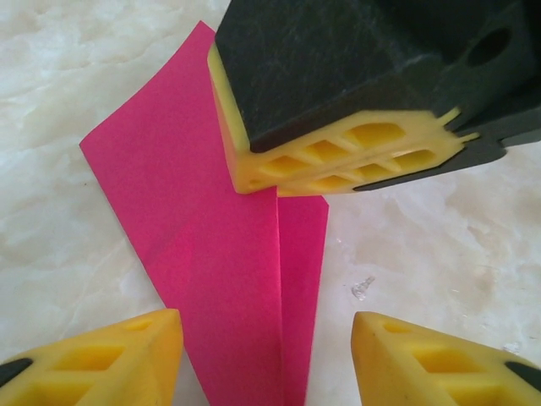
Work out how far pixel (111,15) is from the camera's viewpoint. I need it in centimeters.
The camera is 23.3 cm from pixel (111,15).
Under 4 cm from the camera, pixel (422,159)?
No.
So which is further, pixel (461,166) or pixel (57,189)?
I think pixel (57,189).
How far into the scene is pixel (347,163), counting from the camera (centimeters)?
About 7.0 cm from the camera.
i need the depth for pixel (401,355)
I need it in centimeters.
Roughly 6.7 cm.
